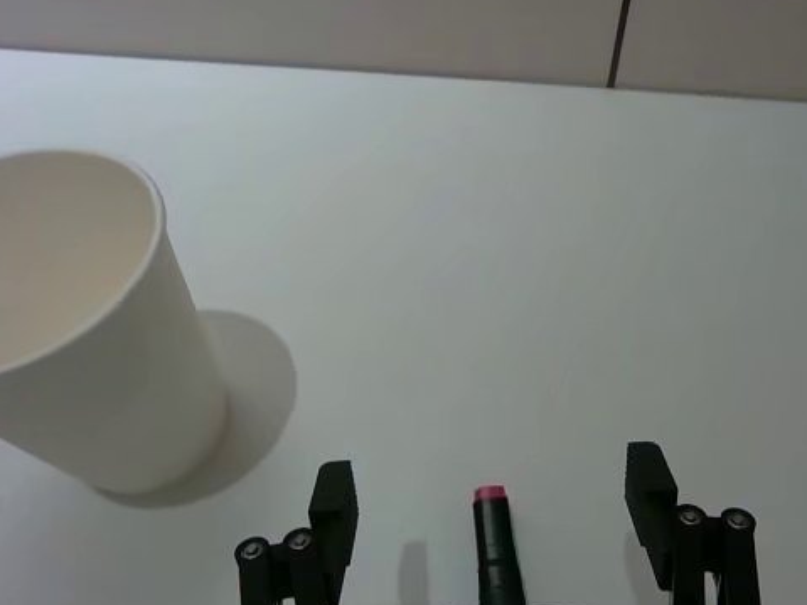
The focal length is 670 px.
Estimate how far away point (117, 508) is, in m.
0.274
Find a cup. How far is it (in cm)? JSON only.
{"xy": [76, 356], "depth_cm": 17.9}
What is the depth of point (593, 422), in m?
0.293
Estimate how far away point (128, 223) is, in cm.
23.9
